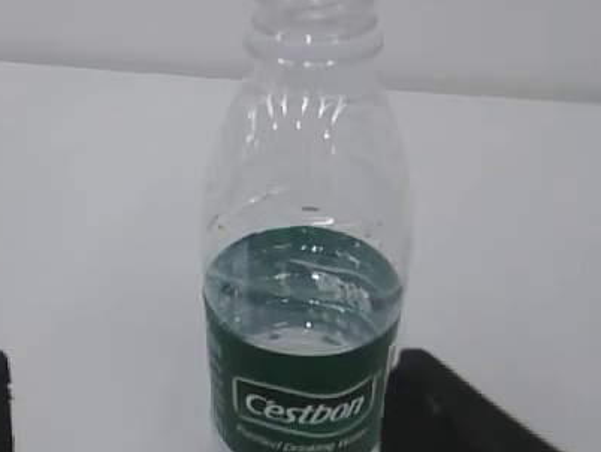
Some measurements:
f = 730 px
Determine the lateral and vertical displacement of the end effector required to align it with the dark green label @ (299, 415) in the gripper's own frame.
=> The alignment correction needed for the dark green label @ (299, 415) in the tool frame is 3.3 cm right and 6.6 cm down.
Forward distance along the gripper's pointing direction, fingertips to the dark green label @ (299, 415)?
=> The gripper's remaining advance to be level with the dark green label @ (299, 415) is 7.0 cm.
